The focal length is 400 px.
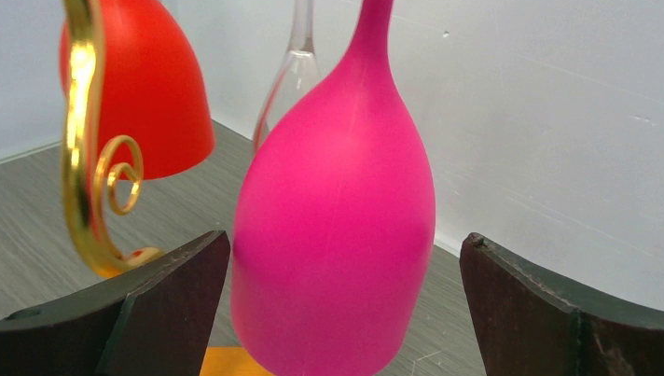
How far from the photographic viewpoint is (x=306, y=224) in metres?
0.12

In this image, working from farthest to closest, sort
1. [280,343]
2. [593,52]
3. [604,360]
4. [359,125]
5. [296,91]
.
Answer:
[593,52], [296,91], [280,343], [359,125], [604,360]

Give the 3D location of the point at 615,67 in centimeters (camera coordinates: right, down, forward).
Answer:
(24.7, -10.5, 33.8)

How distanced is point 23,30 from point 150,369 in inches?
25.04

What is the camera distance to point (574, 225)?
0.41 metres

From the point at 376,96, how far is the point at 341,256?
0.160ft

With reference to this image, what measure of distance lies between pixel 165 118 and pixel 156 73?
2.6cm

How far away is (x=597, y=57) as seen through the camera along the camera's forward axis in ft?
1.13

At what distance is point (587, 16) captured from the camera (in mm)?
336

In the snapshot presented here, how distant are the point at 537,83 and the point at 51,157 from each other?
1.943ft

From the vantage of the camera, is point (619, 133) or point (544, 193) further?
point (544, 193)

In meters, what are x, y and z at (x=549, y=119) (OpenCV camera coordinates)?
(0.215, -0.067, 0.387)

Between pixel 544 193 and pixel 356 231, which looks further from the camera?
pixel 544 193

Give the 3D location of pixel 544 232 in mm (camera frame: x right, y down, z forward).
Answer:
(235, 50, 435)

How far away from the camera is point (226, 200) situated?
0.52 meters

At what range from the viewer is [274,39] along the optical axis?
0.55 metres

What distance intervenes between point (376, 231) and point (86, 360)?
0.08 m

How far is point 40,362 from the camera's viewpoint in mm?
62

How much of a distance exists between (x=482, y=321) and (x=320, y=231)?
58mm

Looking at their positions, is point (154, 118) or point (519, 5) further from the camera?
point (519, 5)

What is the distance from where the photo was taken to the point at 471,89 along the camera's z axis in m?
0.42

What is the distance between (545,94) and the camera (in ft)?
1.25

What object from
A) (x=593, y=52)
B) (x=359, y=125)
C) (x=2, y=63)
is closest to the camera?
(x=359, y=125)
